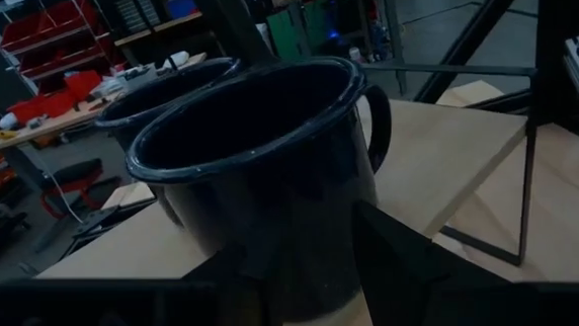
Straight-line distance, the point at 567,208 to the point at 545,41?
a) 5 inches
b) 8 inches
b

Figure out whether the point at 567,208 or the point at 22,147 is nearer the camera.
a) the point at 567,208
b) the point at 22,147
a

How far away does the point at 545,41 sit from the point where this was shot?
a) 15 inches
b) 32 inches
a

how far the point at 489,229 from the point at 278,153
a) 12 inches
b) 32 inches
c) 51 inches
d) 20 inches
a

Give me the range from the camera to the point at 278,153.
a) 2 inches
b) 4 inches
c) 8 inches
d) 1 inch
b

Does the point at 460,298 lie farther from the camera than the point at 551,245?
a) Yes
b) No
b

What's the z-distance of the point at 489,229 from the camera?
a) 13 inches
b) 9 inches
a

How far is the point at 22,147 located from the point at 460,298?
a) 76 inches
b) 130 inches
b

